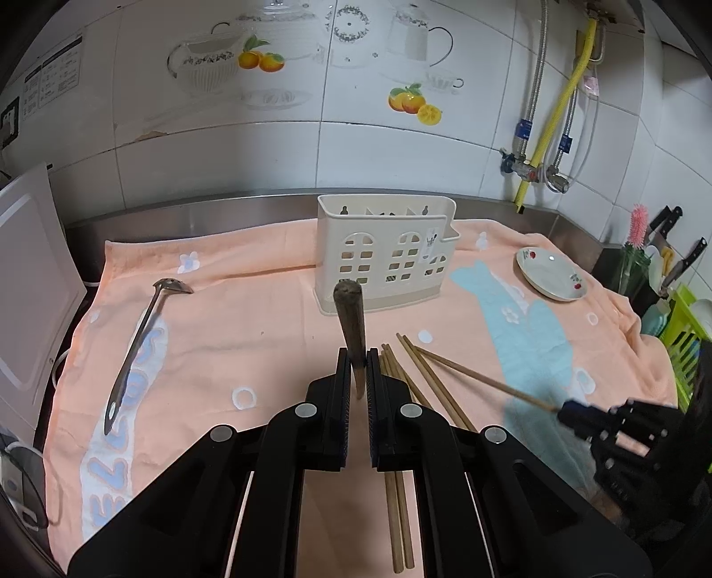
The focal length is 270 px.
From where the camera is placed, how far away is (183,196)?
0.34 m

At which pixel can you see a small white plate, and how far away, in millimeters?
[552, 273], 510 millimeters

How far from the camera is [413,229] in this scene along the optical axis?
1.011ft

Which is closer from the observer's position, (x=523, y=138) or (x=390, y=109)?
(x=390, y=109)

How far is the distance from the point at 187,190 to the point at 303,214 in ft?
0.63

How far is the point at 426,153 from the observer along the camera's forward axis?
42.1cm

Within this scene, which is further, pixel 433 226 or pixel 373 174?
pixel 373 174

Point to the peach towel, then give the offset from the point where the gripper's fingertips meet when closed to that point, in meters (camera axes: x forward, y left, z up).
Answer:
[249, 320], offset (0.197, 0.138, -0.007)

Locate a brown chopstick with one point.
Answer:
(350, 311)

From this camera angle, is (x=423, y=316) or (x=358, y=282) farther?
(x=423, y=316)

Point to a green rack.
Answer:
(685, 338)

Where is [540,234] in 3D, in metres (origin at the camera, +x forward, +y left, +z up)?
(0.558, -0.448, 0.131)

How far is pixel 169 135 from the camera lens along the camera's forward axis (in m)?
0.28

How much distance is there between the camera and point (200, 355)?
0.27 metres

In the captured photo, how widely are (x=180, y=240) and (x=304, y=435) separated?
0.40m

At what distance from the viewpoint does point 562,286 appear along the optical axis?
478 mm

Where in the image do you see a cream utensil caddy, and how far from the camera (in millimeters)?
(387,253), 321 millimeters

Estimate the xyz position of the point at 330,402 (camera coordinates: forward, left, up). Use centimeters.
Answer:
(8.1, 0.9, -3.6)

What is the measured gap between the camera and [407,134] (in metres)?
0.39

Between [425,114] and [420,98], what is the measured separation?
0.098 feet

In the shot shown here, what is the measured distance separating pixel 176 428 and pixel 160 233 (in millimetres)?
295

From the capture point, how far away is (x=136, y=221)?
0.31m

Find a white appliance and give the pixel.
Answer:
[27,275]
